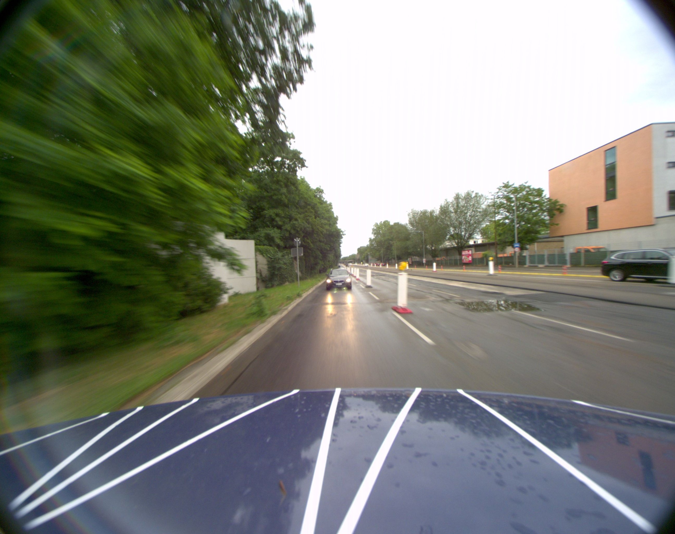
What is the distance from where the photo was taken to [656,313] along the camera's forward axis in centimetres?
676

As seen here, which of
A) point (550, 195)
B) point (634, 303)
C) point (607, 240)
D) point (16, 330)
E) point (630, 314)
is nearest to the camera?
point (16, 330)

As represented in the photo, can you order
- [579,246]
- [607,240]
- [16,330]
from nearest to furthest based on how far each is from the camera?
[16,330]
[607,240]
[579,246]

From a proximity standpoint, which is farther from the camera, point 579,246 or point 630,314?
point 579,246

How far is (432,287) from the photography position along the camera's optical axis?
1559 centimetres

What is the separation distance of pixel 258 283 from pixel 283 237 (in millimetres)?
6643

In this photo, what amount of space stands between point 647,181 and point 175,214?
40.8 metres

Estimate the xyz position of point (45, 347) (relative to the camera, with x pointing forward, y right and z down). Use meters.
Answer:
(3.85, -4.76, 1.27)

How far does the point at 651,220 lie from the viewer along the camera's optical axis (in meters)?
24.1

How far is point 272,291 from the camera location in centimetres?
1684

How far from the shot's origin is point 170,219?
12.4ft

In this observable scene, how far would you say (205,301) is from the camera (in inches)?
407

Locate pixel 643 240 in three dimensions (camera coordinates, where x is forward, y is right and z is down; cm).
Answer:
(2499, 3214, -308)

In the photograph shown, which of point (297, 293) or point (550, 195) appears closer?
point (297, 293)

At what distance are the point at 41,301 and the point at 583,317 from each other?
1101 cm

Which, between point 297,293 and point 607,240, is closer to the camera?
point 297,293

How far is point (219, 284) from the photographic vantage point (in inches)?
418

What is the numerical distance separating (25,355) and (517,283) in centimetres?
1912

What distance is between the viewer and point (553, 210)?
111 feet

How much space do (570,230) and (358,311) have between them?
132 feet

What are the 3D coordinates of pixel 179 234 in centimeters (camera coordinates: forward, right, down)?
(522, -351, -77)

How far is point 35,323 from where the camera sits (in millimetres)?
3697

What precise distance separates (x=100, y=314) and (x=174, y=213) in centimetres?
253
